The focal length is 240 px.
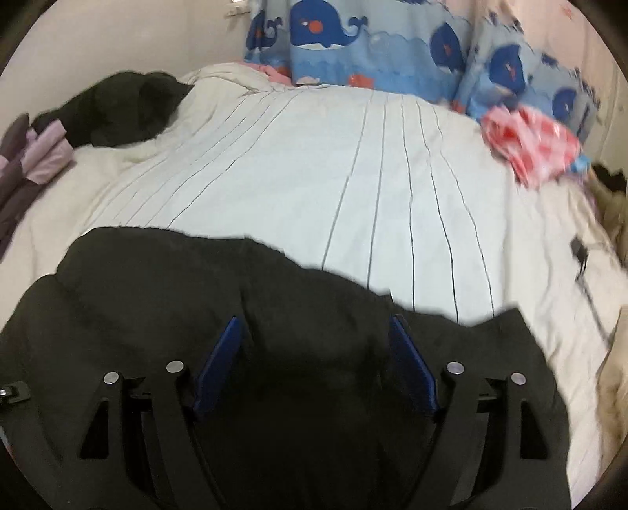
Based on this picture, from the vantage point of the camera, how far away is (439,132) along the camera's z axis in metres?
0.52

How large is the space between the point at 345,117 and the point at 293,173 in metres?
0.29

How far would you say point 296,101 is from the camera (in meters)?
0.64

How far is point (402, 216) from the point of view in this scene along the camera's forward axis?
0.34 meters

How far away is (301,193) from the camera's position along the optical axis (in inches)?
15.16

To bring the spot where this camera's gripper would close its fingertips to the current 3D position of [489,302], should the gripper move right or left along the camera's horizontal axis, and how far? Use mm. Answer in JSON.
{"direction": "right", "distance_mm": 204}

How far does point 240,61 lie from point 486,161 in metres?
1.07

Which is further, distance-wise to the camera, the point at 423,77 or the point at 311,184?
the point at 423,77

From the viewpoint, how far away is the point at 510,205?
351 mm

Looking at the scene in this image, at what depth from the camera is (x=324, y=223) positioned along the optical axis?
1.115 feet

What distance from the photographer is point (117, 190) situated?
0.38 metres

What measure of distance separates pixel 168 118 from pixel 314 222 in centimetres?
62.9

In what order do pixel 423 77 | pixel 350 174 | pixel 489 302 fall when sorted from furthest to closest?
pixel 423 77
pixel 350 174
pixel 489 302

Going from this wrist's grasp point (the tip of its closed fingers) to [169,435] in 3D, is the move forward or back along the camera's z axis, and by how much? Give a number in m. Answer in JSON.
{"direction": "back", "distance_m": 0.088}

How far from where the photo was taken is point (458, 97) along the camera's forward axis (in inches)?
24.33

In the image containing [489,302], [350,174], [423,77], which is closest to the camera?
[489,302]

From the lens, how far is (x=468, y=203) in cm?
35.8

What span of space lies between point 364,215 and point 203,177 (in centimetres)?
31.5

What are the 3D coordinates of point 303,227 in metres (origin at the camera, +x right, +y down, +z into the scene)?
(-0.011, -0.039, 0.335)

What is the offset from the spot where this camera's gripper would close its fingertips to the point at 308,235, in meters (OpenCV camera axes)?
(-0.006, -0.063, 0.196)

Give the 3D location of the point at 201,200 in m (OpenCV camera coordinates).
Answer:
(-0.188, -0.093, 0.376)

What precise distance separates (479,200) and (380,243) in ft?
0.79

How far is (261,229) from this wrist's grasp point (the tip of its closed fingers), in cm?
22.7

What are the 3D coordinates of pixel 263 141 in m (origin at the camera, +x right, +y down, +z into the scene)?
(-0.115, -0.267, 0.517)

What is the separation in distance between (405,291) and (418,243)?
8.3 cm

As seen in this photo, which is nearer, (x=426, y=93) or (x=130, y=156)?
(x=130, y=156)

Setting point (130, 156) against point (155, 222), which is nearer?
point (155, 222)
